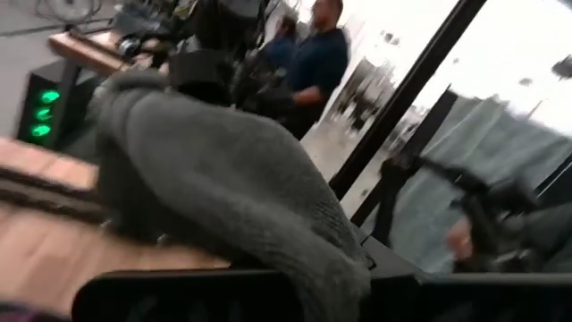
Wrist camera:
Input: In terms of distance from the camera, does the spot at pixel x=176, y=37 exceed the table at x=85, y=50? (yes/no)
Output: Yes
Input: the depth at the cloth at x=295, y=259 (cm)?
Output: 6.4
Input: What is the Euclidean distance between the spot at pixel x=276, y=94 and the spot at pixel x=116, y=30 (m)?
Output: 1.796
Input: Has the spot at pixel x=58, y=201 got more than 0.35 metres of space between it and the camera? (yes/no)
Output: Yes
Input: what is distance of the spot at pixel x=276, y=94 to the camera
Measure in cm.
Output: 32.9
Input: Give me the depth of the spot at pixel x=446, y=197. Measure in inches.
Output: 87.6
